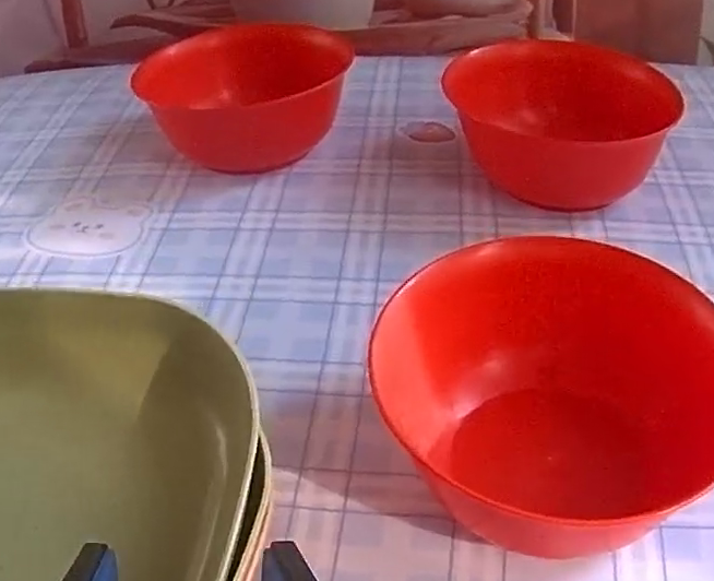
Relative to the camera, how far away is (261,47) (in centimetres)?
45.9

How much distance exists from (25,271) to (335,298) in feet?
0.498

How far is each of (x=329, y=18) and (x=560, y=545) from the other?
0.522 metres

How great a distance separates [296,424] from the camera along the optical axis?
0.288m

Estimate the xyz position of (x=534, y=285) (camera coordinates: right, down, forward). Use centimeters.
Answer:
(6.2, -0.2, 28.0)

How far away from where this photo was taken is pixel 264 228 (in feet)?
1.263

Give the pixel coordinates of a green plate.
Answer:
(18,470)

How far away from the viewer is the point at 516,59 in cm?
41.9

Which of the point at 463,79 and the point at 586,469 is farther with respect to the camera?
the point at 463,79

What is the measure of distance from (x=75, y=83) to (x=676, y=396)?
46.5 centimetres

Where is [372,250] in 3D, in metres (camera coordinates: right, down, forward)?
(0.007, -0.018, 0.367)

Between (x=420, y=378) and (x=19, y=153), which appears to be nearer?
(x=420, y=378)

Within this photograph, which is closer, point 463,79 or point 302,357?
point 302,357

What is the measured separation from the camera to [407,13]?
640mm

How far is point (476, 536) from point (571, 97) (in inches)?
10.17

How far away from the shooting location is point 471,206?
1.280 feet

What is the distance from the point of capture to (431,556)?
0.243 metres

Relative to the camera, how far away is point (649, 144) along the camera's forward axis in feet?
1.098
